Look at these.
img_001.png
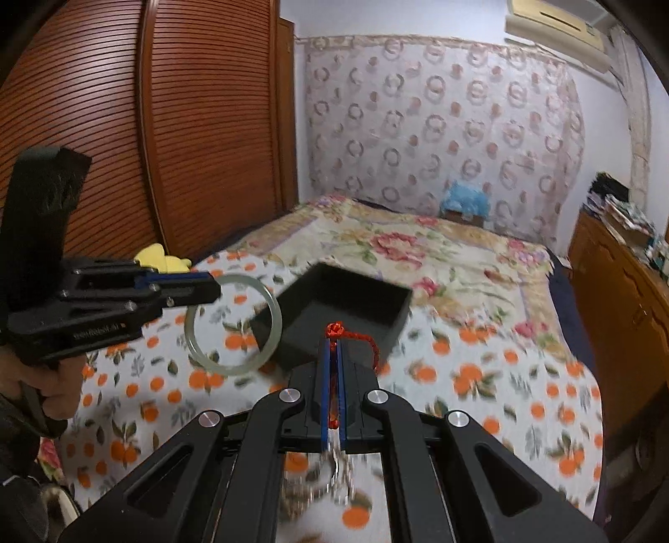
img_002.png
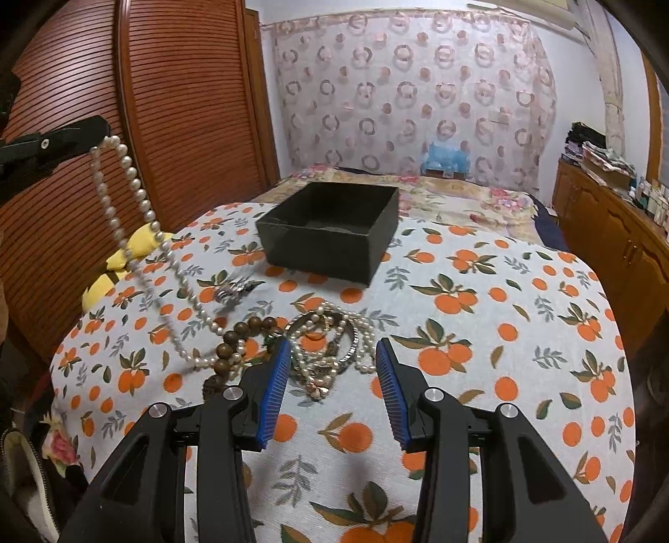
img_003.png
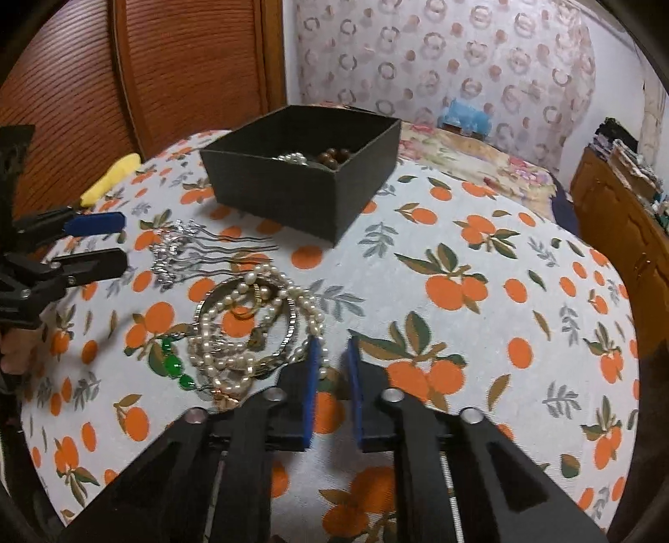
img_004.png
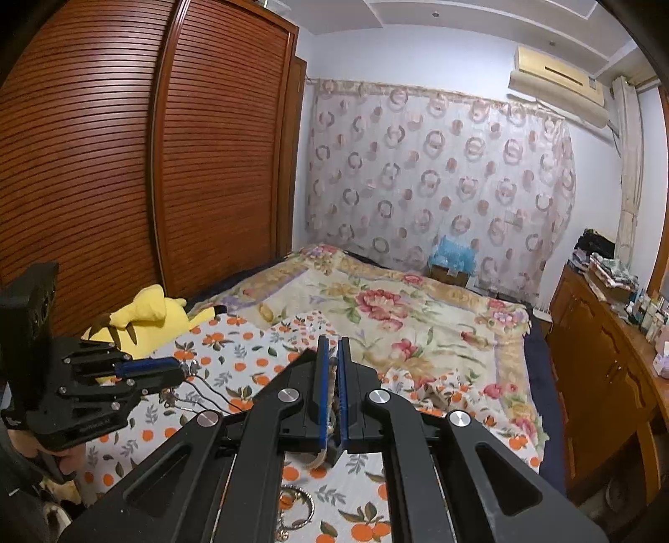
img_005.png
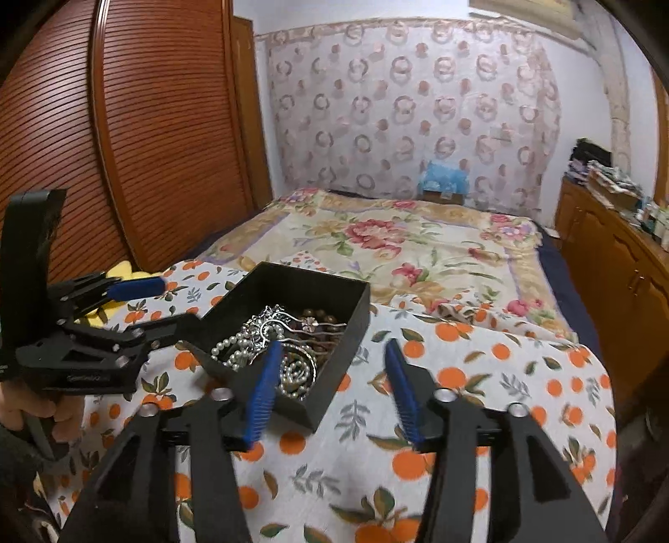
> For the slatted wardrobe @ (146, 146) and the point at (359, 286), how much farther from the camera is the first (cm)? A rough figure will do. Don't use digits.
Forty-two centimetres.
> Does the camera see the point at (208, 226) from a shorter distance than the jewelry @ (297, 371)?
No.
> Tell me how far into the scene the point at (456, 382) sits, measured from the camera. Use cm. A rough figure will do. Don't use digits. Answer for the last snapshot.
Twenty centimetres.
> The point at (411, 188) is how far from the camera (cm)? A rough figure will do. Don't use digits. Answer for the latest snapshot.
One hundred eighty-seven centimetres.
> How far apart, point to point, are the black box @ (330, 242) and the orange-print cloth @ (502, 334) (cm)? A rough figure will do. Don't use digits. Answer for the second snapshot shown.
Eighteen centimetres.
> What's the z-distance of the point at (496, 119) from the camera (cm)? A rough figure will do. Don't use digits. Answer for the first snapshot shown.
One hundred thirty centimetres.
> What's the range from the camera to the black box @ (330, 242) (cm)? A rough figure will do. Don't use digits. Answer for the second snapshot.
Twenty-four centimetres.
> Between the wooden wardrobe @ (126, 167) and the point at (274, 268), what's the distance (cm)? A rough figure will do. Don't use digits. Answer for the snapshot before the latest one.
Eighty-seven centimetres.
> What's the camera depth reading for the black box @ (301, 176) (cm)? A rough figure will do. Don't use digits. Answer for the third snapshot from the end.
Fourteen centimetres.
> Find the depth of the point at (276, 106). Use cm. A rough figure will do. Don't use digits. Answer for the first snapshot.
One hundred eight centimetres.
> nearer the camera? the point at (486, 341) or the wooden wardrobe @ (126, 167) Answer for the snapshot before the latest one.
The wooden wardrobe @ (126, 167).
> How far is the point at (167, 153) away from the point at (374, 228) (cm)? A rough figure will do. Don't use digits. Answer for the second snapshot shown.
Ninety-six centimetres.
